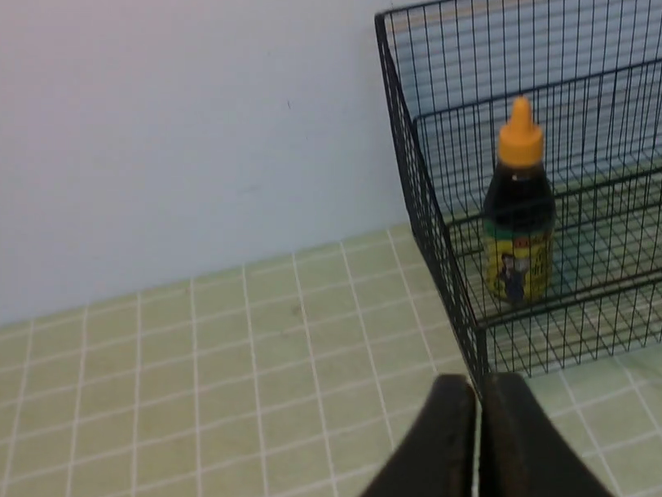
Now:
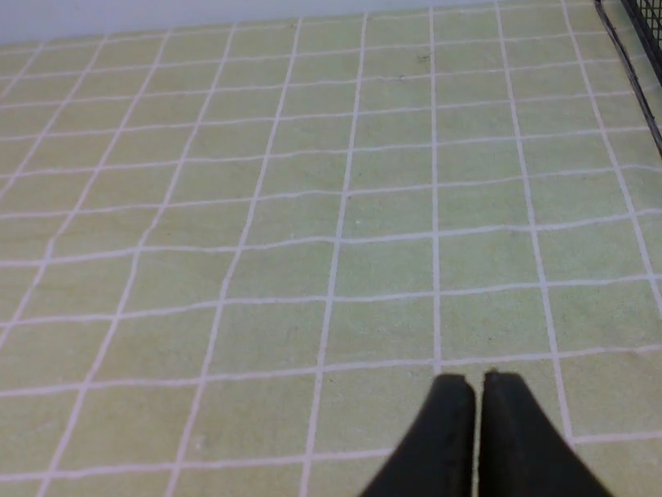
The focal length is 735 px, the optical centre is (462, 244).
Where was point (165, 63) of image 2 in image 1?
[91, 344]
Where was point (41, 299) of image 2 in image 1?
out of view
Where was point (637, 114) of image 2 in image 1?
[453, 343]
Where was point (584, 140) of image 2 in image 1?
[420, 375]
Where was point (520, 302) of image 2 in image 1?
out of view
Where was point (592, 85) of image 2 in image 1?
[420, 319]
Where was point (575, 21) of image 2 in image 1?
[402, 256]
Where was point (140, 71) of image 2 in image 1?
[73, 356]
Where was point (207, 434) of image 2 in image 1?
out of view
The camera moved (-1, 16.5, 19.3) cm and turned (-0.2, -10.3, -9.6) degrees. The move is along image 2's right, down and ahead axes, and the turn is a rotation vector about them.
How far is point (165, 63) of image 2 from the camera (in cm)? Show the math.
In image 1: (91, 344)
Lens distortion: small
Corrected for the turn = (91, 344) rotated by (0.2, 10.3, 9.6) degrees = (234, 286)
Shift in y = 286 − 63 = 223 px
Pixels from centre = 286 − 244 = 42 px
Depth = (focal length × move down − pixels from centre × move ahead) ÷ shift = (735 × 16.5 − 42 × 19.3) ÷ 223 = (12127.5 − 810.6) ÷ 223 = 11316.9 ÷ 223 = 50.7 cm
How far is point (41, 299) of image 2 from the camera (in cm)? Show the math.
In image 1: out of view, so can't triangulate
Estimated depth ≈ 33.8 cm
